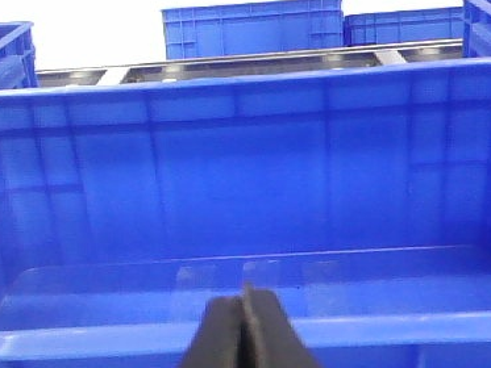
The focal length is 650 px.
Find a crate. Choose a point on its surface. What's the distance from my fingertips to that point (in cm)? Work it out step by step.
Where the fingertips would meet: pixel (246, 342), depth: about 11.7 cm
Crate: pixel (282, 25), depth: about 153.9 cm
Forward = object depth - fingertip depth = 153.9 - 11.7 = 142.2 cm
Right of the fingertips: about 12.1 cm
Down from the fingertips: about -36.4 cm
Distance = sqrt(forward^2 + right^2 + down^2) = sqrt(142.2^2 + 12.1^2 + (-36.4)^2) = 147.3 cm
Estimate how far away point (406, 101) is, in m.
0.501
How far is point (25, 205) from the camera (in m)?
0.544
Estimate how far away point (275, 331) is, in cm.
9.6
